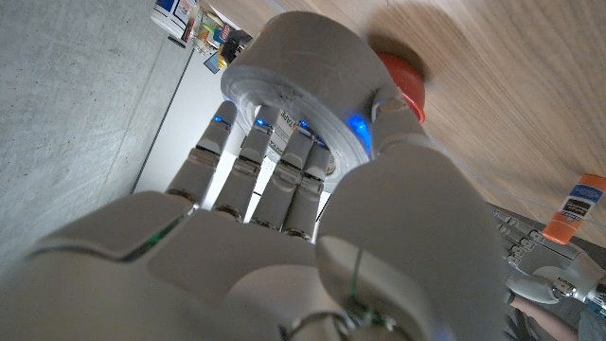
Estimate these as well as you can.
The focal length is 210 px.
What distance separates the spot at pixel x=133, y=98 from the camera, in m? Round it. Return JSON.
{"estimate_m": 1.3}
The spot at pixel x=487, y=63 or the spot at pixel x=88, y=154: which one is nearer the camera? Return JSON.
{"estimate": "spot at pixel x=487, y=63"}
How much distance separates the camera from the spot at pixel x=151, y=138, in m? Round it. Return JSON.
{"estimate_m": 2.0}
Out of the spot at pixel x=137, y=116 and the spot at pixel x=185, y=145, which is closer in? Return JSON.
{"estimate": "spot at pixel x=137, y=116"}
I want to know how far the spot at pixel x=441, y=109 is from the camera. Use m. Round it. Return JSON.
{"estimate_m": 0.4}
